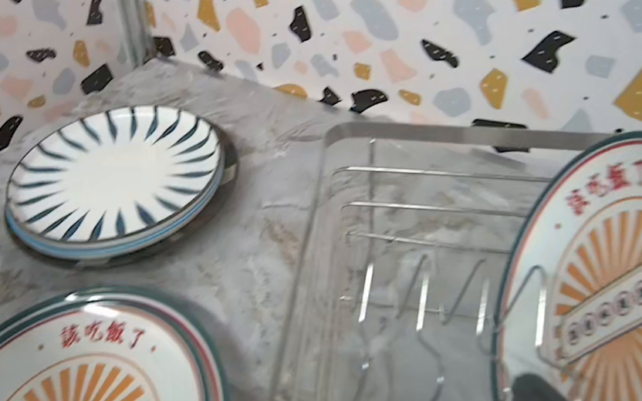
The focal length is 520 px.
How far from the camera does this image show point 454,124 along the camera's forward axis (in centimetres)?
59.5

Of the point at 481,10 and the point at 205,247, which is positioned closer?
the point at 205,247

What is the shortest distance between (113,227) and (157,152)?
0.106 meters

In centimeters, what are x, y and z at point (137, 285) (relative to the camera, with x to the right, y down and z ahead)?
(-15.4, 6.4, 42.9)

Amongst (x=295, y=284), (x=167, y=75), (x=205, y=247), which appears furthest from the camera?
(x=167, y=75)

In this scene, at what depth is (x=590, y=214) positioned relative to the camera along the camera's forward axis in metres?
0.323

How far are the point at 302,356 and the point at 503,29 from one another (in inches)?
13.45

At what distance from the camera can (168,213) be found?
0.449 m

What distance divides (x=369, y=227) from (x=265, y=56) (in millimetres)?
305

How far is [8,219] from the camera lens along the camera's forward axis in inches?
16.99

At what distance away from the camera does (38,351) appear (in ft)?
1.172

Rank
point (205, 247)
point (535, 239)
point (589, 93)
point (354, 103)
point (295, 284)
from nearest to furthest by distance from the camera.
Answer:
point (535, 239)
point (295, 284)
point (205, 247)
point (589, 93)
point (354, 103)

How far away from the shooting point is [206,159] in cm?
50.0

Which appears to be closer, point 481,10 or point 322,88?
point 481,10

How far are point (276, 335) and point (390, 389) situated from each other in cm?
8.5

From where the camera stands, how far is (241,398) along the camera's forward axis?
0.365 meters

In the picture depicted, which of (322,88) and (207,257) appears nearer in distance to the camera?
(207,257)

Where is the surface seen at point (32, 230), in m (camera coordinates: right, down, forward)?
(-0.242, 0.023, 0.414)

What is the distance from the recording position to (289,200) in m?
0.504

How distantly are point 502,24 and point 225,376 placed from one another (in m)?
0.387

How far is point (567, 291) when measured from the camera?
32.8 centimetres

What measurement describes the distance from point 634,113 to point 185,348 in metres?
0.428

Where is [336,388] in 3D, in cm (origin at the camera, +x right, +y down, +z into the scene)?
(0.7, 11.2, 37.0)
